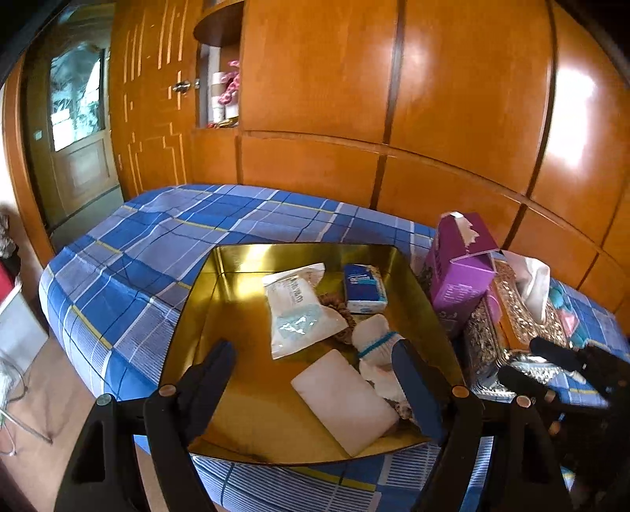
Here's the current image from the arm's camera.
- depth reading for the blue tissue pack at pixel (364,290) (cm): 30.6
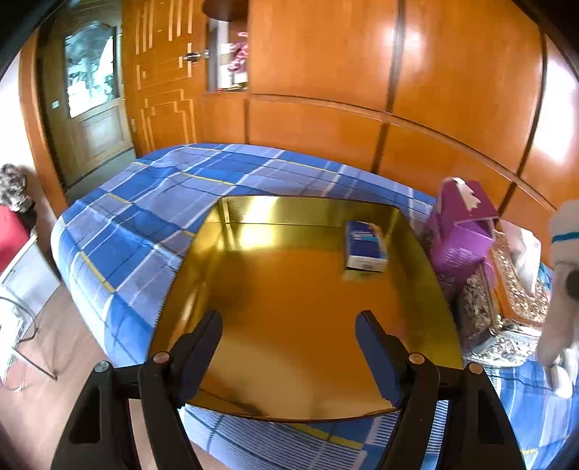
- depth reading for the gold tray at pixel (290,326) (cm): 22.0
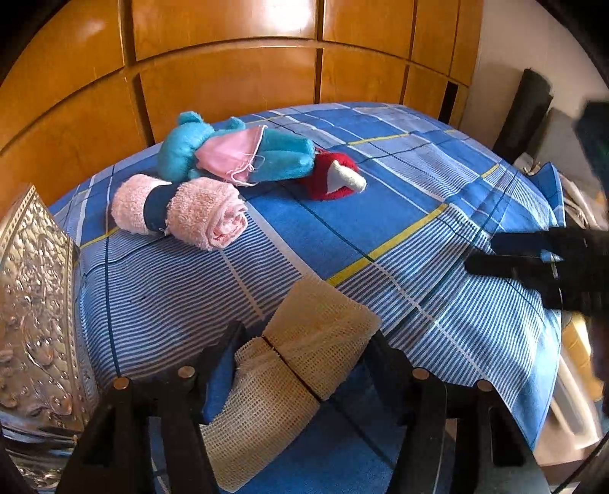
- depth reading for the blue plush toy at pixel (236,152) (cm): 15.8
